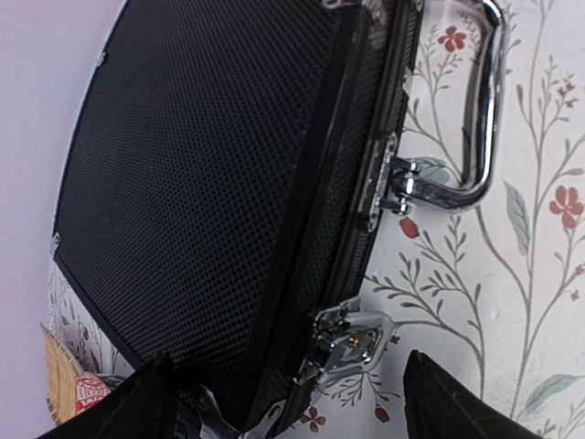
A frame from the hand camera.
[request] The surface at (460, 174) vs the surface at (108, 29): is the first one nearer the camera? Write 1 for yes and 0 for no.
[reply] 1
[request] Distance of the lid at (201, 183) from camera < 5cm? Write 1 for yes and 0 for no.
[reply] 0
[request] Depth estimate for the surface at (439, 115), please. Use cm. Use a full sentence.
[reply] Looking through the camera, the surface at (439, 115) is about 11.7cm away.
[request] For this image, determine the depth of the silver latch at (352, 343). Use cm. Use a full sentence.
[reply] In camera coordinates, the silver latch at (352, 343) has a depth of 9.4cm.
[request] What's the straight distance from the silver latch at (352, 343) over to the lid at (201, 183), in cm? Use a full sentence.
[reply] distance from the silver latch at (352, 343) to the lid at (201, 183) is roughly 7.1cm
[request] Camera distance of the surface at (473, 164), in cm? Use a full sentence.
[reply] From the lens, the surface at (473, 164) is about 10.8cm away.
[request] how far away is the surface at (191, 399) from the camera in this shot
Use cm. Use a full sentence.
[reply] The surface at (191, 399) lies at roughly 8.8cm from the camera.
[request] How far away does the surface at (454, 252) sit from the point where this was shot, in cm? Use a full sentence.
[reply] The range from the camera to the surface at (454, 252) is 10.9cm.
